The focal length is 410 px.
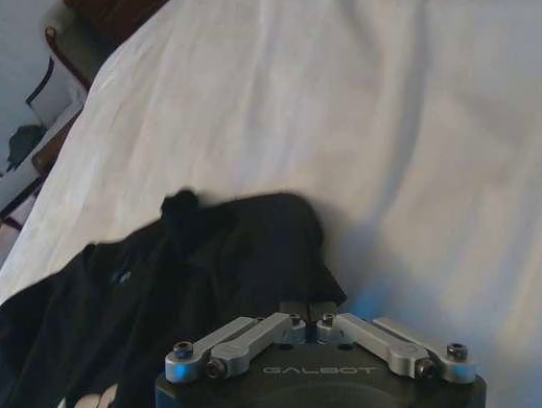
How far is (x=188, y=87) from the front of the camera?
2.157 ft

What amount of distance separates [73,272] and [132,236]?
106 millimetres

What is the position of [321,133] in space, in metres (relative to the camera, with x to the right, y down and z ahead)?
(0.043, -0.061, 0.353)

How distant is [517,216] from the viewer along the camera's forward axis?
7.68 inches

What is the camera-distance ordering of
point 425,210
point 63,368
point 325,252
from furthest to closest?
point 63,368 > point 325,252 > point 425,210

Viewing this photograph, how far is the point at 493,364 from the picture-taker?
16.9cm

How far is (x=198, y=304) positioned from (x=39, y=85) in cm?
376.2

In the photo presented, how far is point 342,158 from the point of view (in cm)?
32.0

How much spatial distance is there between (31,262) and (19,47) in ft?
10.696

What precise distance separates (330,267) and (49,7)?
140.72 inches

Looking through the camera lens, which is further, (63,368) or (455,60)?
(63,368)

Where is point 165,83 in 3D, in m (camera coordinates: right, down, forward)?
(-0.195, -0.223, 0.768)

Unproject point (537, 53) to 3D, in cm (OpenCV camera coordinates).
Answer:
(17.1, -9.7, 25.8)

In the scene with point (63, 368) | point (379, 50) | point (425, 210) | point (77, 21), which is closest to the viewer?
point (425, 210)

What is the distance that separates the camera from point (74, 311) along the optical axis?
0.469 m

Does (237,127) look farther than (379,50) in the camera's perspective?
Yes

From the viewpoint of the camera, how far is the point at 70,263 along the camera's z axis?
0.531 metres

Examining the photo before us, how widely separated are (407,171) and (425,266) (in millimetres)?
75

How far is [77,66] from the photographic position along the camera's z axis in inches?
106.08

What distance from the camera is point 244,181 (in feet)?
1.308

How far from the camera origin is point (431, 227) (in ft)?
0.751

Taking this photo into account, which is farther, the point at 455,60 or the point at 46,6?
the point at 46,6

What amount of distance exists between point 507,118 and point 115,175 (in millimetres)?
569
